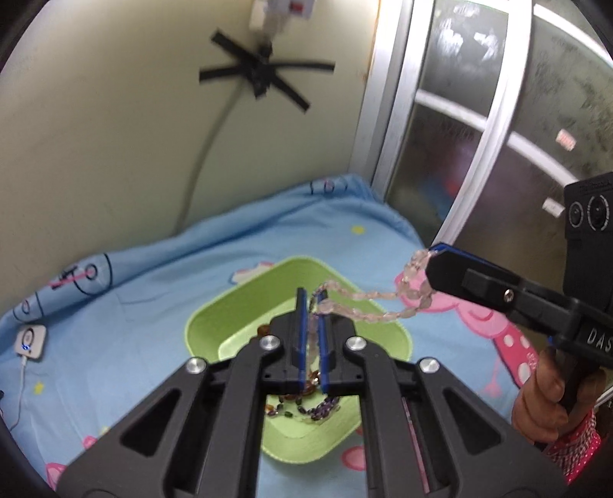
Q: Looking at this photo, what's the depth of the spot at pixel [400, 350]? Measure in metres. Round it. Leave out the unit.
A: 0.20
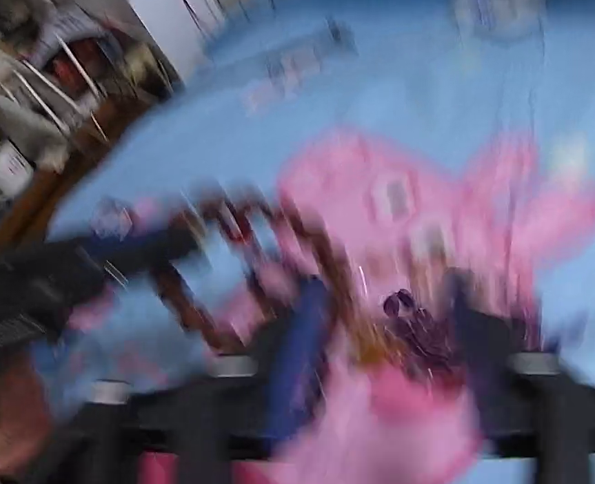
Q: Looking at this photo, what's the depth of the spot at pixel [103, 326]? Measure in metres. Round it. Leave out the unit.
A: 0.33
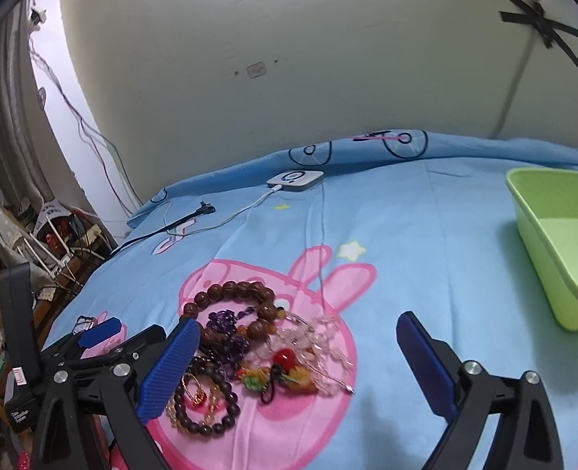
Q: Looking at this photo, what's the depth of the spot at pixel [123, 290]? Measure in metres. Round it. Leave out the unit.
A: 0.33
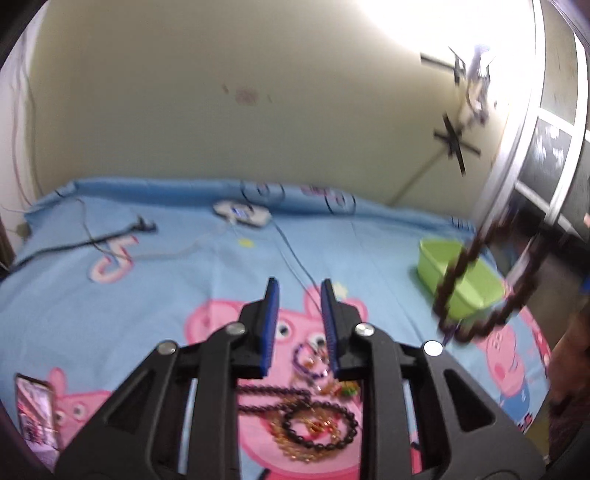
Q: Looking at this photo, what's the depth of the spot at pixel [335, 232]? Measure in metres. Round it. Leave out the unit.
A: 0.42
